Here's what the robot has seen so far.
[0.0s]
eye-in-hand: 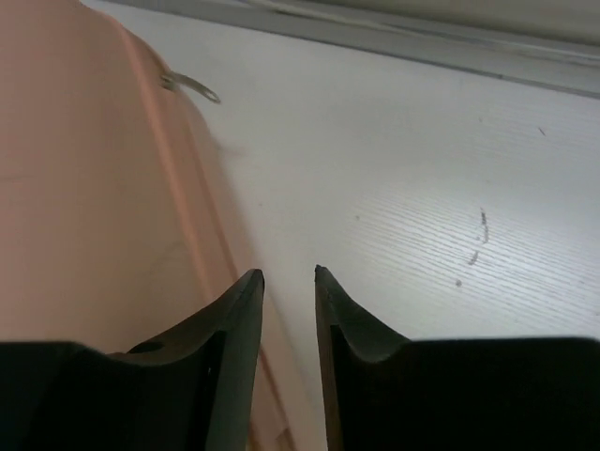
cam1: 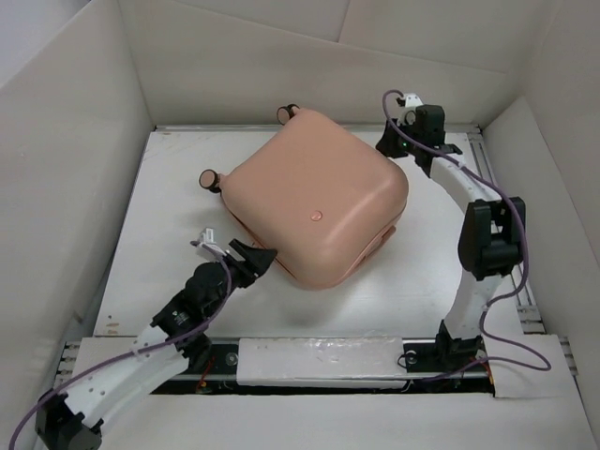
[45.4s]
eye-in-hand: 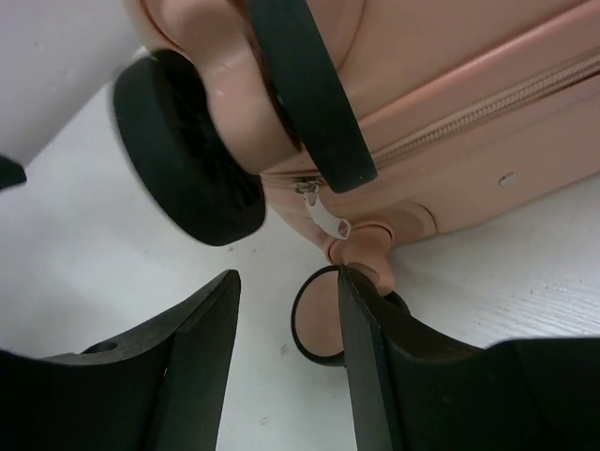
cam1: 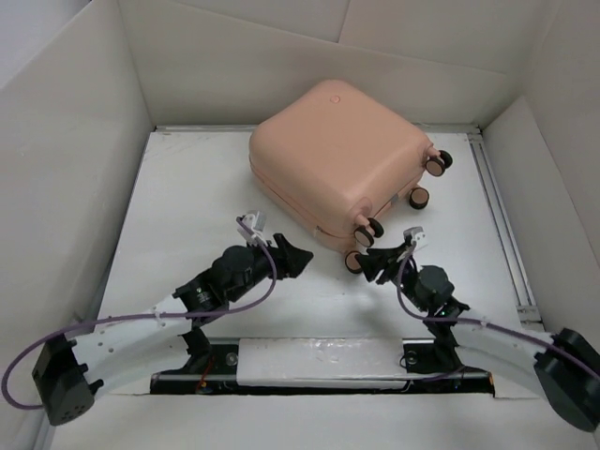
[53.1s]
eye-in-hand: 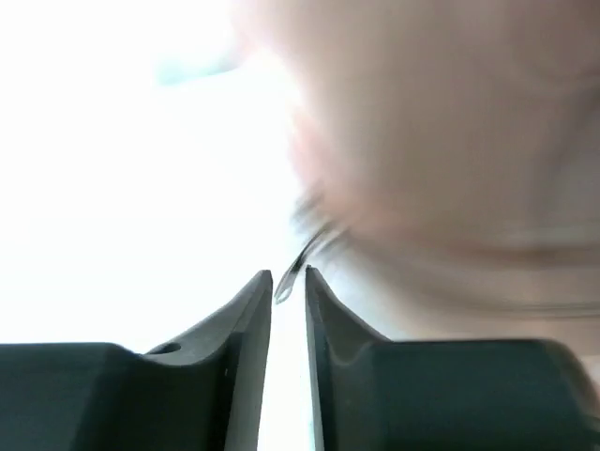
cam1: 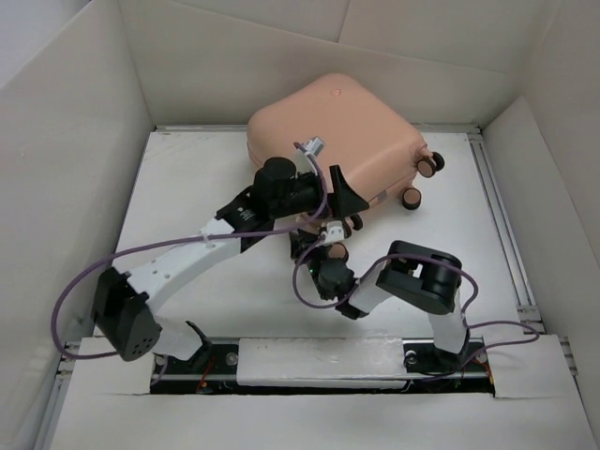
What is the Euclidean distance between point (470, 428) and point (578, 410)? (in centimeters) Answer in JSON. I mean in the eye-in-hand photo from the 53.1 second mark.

{"result_cm": 0.9}

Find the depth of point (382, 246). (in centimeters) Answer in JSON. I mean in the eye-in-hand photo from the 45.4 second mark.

{"result_cm": 22.2}

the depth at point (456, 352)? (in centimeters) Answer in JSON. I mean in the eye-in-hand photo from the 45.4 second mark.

{"result_cm": 6.6}

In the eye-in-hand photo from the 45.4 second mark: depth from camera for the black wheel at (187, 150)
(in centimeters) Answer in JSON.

{"result_cm": 8.2}

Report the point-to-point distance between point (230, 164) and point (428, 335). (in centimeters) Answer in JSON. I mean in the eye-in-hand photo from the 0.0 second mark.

{"result_cm": 22.2}

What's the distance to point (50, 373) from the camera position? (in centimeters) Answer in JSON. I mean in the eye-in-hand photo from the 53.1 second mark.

{"result_cm": 3.4}

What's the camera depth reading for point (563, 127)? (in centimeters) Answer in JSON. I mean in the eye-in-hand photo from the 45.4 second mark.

{"result_cm": 16.3}

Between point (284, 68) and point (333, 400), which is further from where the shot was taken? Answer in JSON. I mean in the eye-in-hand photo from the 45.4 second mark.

{"result": "point (333, 400)"}

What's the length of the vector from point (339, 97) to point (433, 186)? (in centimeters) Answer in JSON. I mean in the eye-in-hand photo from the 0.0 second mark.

{"result_cm": 11.5}

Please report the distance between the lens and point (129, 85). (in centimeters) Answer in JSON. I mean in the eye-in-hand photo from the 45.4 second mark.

{"result_cm": 8.2}

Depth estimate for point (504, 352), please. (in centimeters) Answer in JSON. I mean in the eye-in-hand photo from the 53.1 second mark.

{"result_cm": 3.3}

